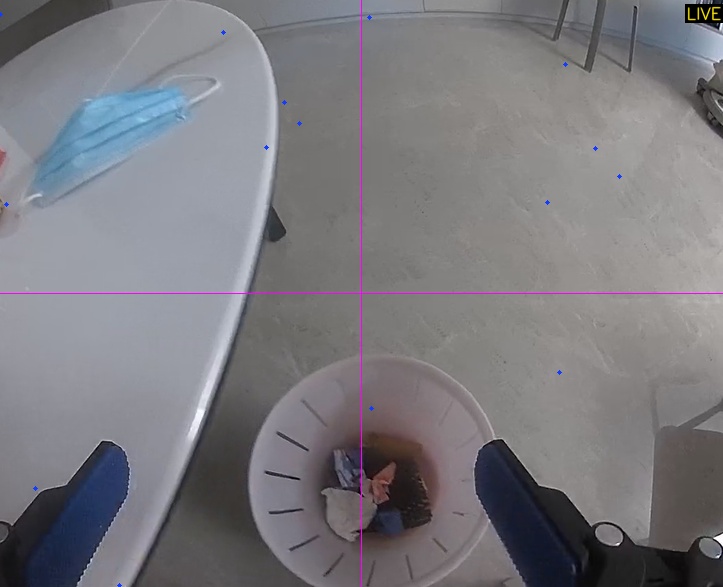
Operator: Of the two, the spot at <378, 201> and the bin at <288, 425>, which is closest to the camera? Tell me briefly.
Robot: The bin at <288, 425>, by the look of it.
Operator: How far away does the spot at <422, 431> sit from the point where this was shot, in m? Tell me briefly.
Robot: Maybe 0.56 meters.
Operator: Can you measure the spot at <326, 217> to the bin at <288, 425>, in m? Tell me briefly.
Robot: approx 0.84 meters
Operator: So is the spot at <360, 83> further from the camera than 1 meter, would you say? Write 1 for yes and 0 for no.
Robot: 1
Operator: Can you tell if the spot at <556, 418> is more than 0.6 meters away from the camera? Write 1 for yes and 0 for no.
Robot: 1
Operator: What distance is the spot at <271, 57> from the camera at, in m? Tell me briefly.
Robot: Looks like 1.72 meters.
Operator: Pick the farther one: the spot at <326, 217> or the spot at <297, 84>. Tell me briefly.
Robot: The spot at <297, 84>, by depth.
